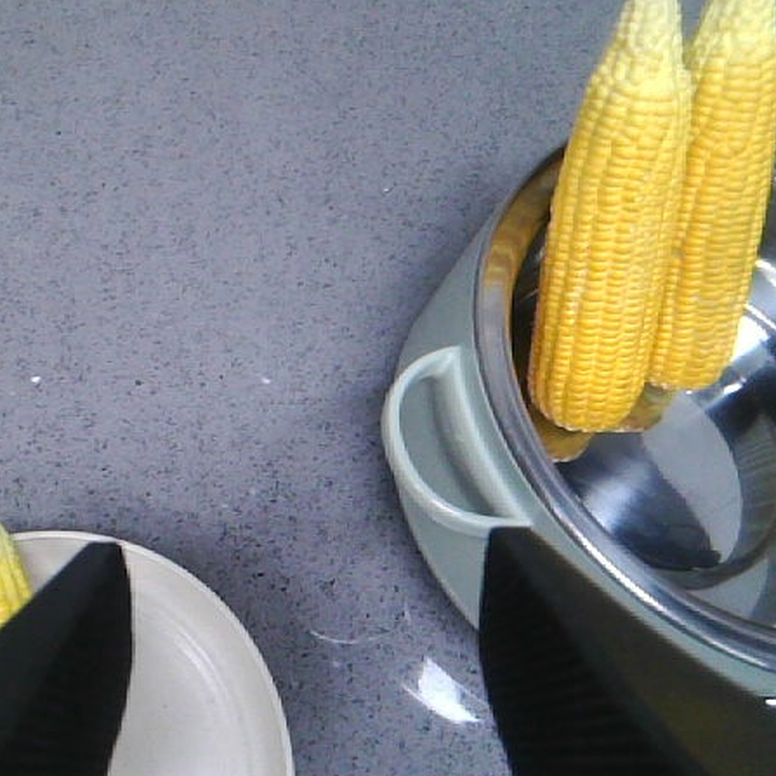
With a left-right mirroring error, which side of the gripper would the corn at column 615, row 202 show up on in the camera image, right or left? -> left
Should a centred tool travel away from or towards the left side of the frame to grab the corn at column 615, row 202? -> away from
